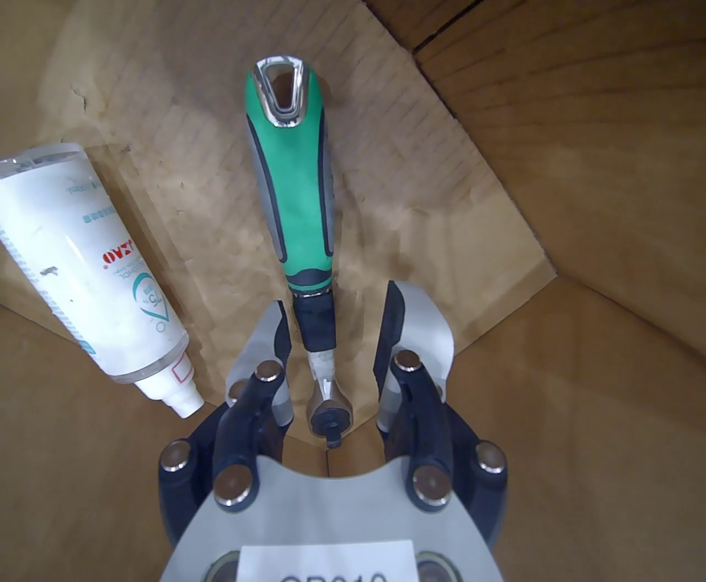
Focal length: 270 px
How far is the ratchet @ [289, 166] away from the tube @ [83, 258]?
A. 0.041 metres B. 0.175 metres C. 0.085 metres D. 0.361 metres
C
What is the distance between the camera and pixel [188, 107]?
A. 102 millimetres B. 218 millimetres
A
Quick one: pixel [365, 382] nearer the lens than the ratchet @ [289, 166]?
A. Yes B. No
B
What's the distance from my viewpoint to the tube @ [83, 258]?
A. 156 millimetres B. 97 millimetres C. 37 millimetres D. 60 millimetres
B
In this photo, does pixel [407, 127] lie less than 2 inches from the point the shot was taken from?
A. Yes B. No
B
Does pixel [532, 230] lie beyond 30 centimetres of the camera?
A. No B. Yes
A
